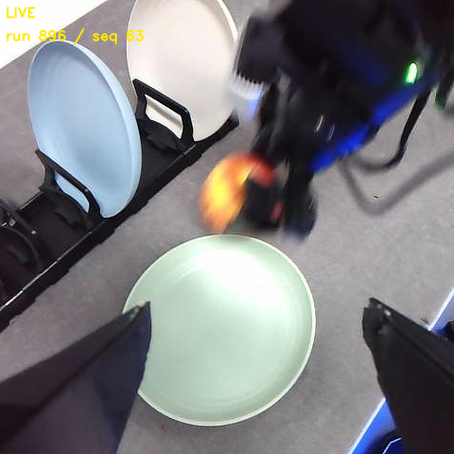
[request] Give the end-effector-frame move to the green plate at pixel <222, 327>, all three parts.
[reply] It needs 0.038 meters left, 0.190 meters down and 0.278 meters forward.
